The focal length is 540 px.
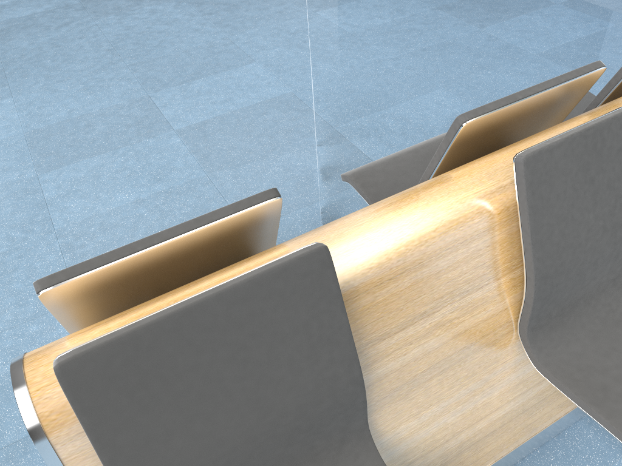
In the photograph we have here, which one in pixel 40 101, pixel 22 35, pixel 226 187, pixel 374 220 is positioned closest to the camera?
pixel 374 220

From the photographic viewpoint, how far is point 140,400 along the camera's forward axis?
89cm

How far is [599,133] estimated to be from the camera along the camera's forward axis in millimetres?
1210

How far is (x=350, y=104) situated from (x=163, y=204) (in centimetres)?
123

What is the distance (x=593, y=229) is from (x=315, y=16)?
328cm

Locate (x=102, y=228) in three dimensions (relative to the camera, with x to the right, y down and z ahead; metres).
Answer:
(-0.94, -0.02, 2.42)

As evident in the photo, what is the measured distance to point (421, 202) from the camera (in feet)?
3.95

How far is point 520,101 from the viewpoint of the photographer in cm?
131

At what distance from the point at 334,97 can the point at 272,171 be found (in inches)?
30.3

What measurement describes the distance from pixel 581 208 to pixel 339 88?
218 cm

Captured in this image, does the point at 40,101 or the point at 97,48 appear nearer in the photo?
the point at 40,101

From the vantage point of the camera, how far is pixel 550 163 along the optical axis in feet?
3.82

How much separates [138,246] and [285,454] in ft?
1.66

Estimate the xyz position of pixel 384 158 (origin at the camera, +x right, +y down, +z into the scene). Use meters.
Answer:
(0.27, -0.28, 2.01)

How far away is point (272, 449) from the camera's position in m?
1.05

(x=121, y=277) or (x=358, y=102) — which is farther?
(x=358, y=102)

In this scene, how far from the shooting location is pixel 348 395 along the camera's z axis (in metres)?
1.09

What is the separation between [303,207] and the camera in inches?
96.0

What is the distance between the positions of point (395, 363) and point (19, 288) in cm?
167

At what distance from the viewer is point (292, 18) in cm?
406

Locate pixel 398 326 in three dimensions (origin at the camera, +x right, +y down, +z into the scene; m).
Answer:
(0.19, 0.21, 1.19)

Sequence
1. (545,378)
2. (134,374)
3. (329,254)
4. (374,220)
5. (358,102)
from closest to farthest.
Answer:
1. (134,374)
2. (329,254)
3. (374,220)
4. (545,378)
5. (358,102)
